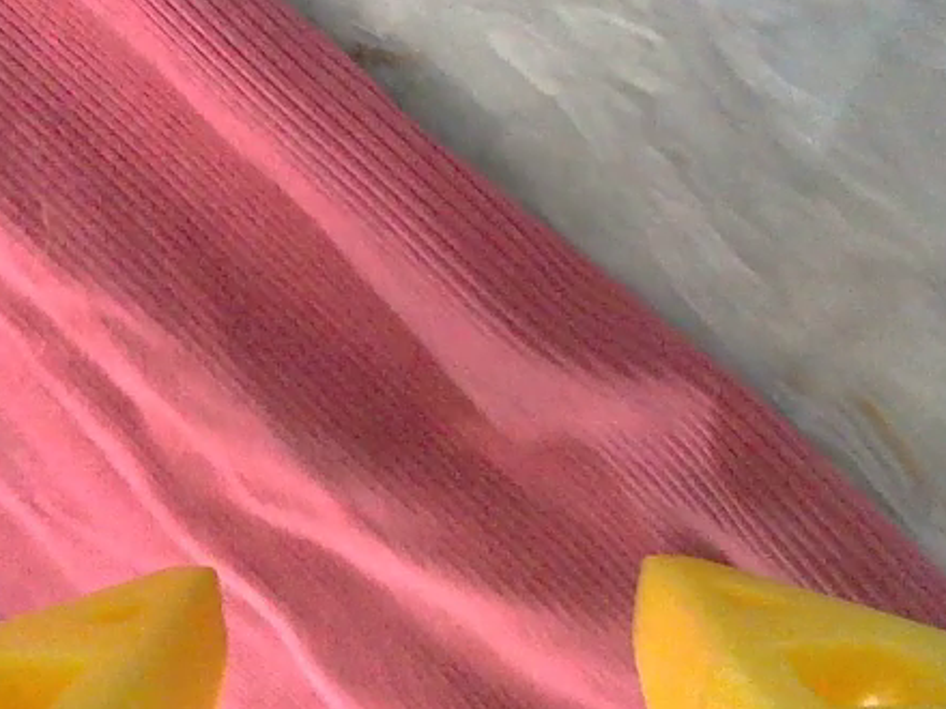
[INFO] fingertip offset to the ribbed cloth near <110, 288>: left by 4 cm, up by 3 cm, forward by 2 cm
